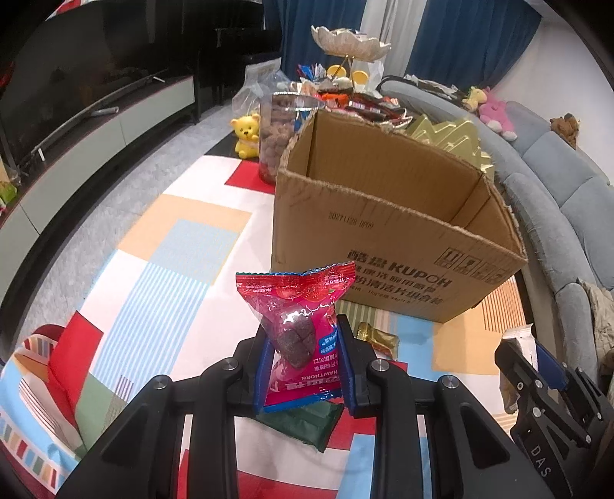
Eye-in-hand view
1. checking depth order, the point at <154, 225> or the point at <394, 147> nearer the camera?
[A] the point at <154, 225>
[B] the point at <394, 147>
B
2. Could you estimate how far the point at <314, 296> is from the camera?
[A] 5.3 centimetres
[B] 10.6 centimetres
B
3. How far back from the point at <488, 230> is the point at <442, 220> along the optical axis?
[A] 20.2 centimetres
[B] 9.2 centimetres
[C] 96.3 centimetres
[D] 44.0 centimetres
B
